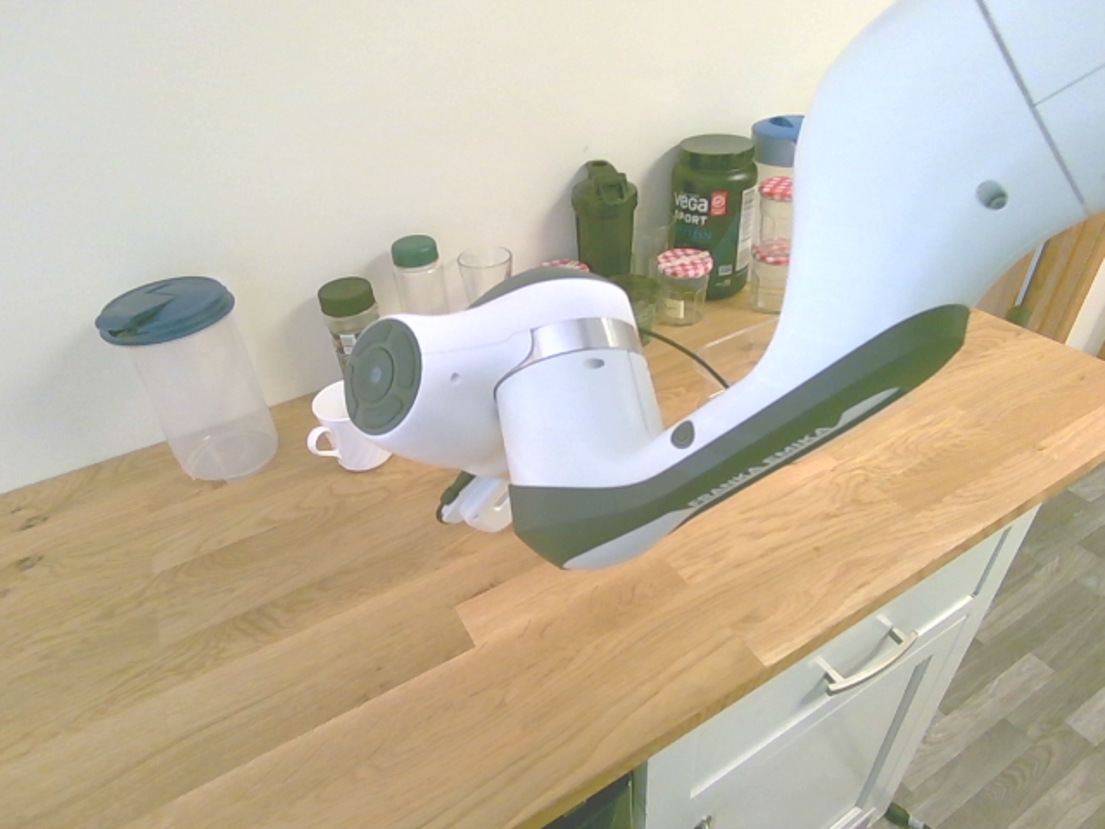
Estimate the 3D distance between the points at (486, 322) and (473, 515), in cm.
21.7
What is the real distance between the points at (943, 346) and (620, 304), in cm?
18.4
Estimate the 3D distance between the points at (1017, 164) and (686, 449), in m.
0.17
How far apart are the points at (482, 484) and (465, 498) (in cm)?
1.9
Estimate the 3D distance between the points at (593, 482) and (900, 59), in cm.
22.4
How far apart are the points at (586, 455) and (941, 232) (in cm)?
19.2
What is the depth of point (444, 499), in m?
0.55
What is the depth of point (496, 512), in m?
0.58
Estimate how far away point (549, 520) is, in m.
0.36
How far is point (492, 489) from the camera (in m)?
0.55
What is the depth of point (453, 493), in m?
0.54
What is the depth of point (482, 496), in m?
0.55
